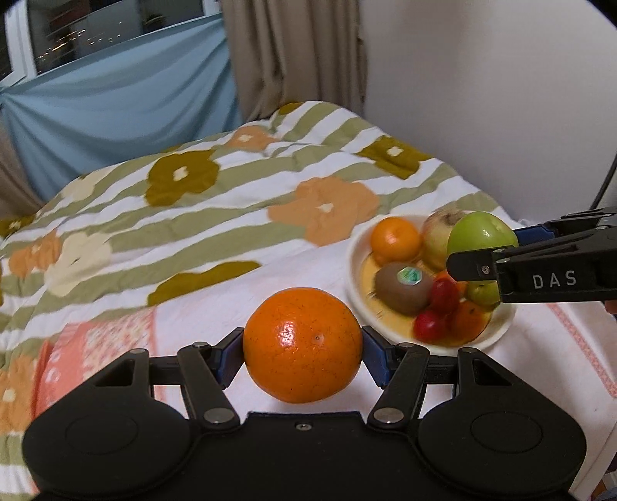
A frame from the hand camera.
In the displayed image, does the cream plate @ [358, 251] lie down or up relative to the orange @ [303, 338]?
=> up
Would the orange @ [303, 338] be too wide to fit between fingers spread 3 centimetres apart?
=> yep
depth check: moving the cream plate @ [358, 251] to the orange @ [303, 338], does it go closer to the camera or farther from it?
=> closer
